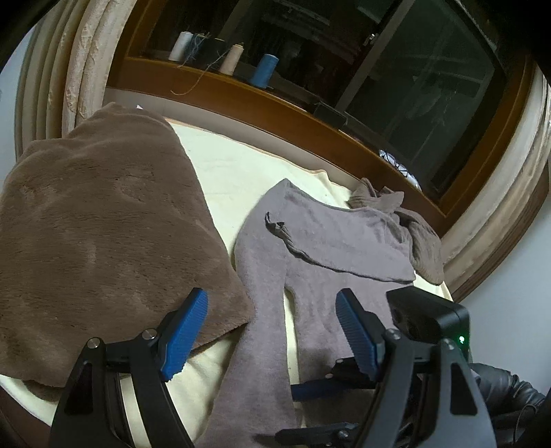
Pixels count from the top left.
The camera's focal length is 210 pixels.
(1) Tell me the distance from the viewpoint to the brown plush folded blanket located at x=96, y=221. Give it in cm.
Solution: Its depth is about 11.2 cm.
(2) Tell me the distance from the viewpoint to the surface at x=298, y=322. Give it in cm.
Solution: Its depth is about 23.1 cm.
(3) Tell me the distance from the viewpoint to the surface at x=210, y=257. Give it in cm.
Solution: Its depth is about 15.7 cm.
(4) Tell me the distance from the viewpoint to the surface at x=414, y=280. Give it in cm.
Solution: Its depth is about 42.3 cm.
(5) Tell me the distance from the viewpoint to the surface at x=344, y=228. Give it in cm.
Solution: Its depth is about 44.8 cm.
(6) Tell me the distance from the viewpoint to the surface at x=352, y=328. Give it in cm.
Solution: Its depth is about 8.8 cm.
